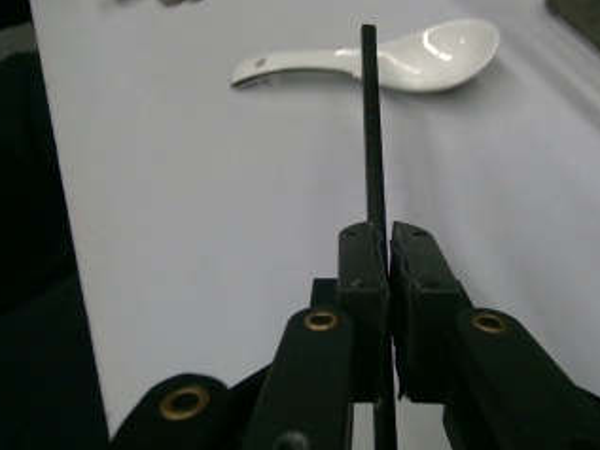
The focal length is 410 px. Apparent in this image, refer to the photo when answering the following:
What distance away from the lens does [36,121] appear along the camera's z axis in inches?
13.97

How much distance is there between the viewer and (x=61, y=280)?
0.275 m

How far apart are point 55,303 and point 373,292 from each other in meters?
0.256

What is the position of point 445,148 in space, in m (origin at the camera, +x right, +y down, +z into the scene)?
(0.065, -0.034, 0.179)

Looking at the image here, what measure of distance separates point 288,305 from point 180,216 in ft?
0.221

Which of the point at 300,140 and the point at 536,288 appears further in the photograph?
the point at 300,140

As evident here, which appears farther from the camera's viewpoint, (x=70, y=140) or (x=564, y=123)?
(x=70, y=140)

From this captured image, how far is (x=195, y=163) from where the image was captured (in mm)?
204

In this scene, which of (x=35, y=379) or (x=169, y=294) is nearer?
(x=169, y=294)

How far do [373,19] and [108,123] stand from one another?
0.156 metres

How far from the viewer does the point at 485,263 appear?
15.0 centimetres

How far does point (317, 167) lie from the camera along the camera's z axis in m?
0.188

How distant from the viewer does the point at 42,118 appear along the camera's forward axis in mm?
355

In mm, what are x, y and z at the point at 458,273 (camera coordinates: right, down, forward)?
(60, 18, 151)

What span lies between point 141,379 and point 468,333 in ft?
0.440

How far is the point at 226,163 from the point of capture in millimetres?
200

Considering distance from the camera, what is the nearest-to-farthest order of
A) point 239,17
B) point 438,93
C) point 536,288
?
1. point 536,288
2. point 438,93
3. point 239,17

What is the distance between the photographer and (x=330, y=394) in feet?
0.174

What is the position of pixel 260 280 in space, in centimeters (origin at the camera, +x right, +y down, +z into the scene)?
(-1.5, 2.2, 16.7)

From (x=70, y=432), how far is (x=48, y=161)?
0.202 m

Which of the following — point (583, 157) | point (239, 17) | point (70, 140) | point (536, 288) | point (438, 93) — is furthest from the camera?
point (239, 17)

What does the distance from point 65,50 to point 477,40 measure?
0.801ft

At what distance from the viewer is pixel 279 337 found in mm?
155
